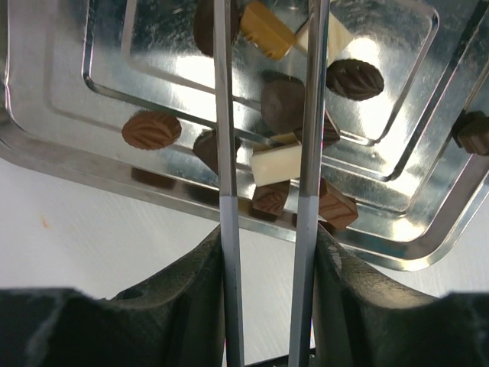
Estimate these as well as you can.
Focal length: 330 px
Looking at the brown chocolate @ (270, 195), how wide is it? -> 0.023 m
What is the direct line distance between the brown chocolate @ (270, 195) and the steel tray @ (72, 63)? -> 0.150 m
Depth to the brown chocolate @ (270, 195), please. -> 0.226 m
At what distance from the camera does the steel tray @ (72, 63) appear? -> 0.203 m
